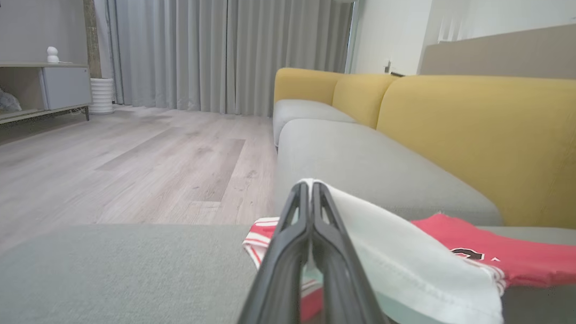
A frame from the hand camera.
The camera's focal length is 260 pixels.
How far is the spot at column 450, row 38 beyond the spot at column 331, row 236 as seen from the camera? The spot at column 450, row 38 is more remote from the camera than the spot at column 331, row 236 by 1.51 m.
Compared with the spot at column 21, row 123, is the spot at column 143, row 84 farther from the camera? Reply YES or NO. YES
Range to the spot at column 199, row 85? Relative to the camera, the spot at column 199, row 85 sits at a depth of 3.47 m.
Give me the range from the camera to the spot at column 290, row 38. The estimated depth of the spot at column 290, row 38 from the camera is 3.38 m.
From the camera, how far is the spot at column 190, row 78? The depth of the spot at column 190, row 78 is 3.44 m.
